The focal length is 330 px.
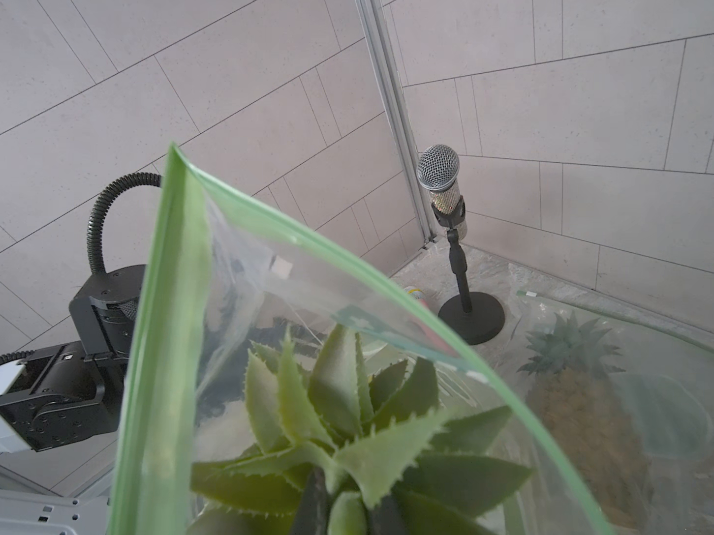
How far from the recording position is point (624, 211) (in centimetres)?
47.7

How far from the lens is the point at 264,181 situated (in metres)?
0.68

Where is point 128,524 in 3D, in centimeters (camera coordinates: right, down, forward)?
(-6.0, 6.3, 7.9)

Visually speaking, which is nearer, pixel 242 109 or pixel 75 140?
pixel 75 140

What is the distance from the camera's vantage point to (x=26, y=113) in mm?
479

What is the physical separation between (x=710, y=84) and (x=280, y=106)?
0.59 meters

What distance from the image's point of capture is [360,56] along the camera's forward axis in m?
0.70

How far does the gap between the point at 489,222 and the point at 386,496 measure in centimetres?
71.1

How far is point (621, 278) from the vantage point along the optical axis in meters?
0.53

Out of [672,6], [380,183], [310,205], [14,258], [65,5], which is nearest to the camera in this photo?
[672,6]

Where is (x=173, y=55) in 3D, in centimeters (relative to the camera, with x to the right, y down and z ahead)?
(-29.8, -31.7, 54.7)

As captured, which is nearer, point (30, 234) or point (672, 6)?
point (672, 6)

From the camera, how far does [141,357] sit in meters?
0.10

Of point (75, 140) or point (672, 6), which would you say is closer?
point (672, 6)

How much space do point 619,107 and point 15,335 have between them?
3.127 feet

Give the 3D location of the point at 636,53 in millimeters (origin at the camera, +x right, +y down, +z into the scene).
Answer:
(298, -212, 386)

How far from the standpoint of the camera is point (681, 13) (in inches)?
13.59

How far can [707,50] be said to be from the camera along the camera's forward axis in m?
0.34

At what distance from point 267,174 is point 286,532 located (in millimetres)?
666

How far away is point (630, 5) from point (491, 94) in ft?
0.64

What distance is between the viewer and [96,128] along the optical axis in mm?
523

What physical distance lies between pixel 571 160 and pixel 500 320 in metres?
0.25

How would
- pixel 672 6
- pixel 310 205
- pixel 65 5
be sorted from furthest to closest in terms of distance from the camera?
1. pixel 310 205
2. pixel 65 5
3. pixel 672 6
